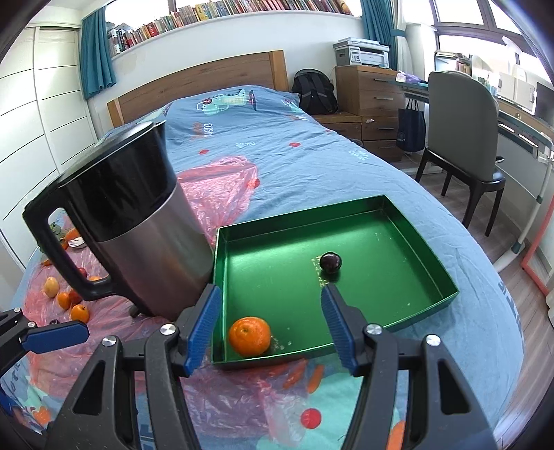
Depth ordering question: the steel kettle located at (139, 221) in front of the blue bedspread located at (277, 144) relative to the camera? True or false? True.
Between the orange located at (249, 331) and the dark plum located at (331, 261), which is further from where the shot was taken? The dark plum.
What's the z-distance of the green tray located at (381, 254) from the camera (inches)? 11.2 inches.
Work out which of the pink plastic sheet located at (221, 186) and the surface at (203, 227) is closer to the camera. The surface at (203, 227).
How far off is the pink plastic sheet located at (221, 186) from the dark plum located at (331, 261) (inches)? 13.3 inches.
